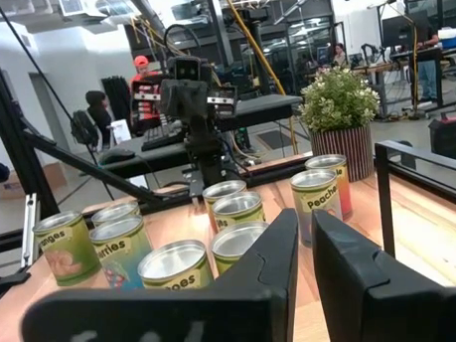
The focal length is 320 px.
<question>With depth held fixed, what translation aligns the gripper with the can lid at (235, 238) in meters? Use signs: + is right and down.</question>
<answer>-0.055, +0.136</answer>
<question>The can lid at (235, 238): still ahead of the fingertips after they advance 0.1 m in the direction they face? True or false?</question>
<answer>True</answer>
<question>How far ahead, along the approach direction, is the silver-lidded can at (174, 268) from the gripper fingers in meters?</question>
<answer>0.157</answer>
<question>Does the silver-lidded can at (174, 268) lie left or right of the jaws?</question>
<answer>left</answer>
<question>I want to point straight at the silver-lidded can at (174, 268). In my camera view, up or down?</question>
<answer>down</answer>
